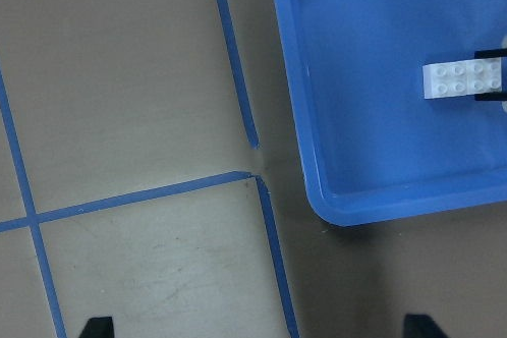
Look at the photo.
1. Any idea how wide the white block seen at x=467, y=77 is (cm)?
Roughly 3.1 cm
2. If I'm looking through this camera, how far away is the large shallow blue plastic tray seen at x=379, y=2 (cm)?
Roughly 45.6 cm
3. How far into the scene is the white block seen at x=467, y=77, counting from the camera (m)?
Roughly 0.438 m
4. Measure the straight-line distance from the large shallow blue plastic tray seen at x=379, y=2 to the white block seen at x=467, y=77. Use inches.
Roughly 4.3 in
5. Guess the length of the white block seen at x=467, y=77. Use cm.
Roughly 6.9 cm
